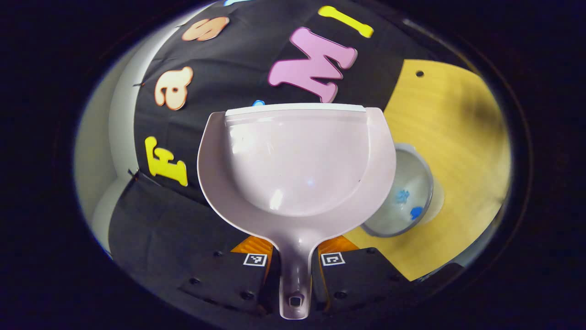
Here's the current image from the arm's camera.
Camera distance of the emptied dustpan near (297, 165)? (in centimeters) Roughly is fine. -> 15 cm
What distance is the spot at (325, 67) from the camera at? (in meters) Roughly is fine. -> 0.40 m
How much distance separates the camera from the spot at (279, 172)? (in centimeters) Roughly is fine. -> 15 cm
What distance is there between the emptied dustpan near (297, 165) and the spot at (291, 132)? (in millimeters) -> 41 mm
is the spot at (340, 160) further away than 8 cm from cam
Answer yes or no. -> yes
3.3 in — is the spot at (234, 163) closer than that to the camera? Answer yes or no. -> no
